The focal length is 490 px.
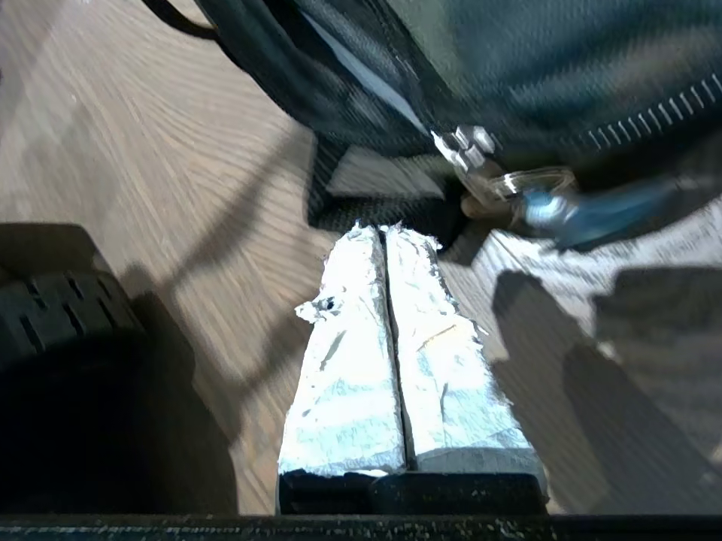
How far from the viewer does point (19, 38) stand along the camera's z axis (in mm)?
466

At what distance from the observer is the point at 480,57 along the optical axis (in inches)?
4.32

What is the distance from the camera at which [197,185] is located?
0.367 m

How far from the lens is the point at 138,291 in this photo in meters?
0.405

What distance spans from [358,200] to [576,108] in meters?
0.088

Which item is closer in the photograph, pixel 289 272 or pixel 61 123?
pixel 289 272

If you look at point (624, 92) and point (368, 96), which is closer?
point (624, 92)

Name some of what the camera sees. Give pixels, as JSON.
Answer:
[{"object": "clear blue tag", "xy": [556, 205]}]

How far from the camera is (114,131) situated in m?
0.408

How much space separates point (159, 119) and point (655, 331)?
1.210 feet

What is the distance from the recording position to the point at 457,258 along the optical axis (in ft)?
0.930

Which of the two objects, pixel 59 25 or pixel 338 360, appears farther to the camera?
pixel 59 25

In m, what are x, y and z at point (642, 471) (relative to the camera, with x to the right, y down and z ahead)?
(0.142, 0.101, 0.248)

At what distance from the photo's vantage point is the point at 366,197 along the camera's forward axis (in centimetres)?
17.9

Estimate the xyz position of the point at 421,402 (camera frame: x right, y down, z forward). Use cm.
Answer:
(1.0, 2.1, 7.7)

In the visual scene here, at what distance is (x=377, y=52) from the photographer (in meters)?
0.119

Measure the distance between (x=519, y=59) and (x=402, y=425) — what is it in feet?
0.267

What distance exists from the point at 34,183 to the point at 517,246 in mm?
461
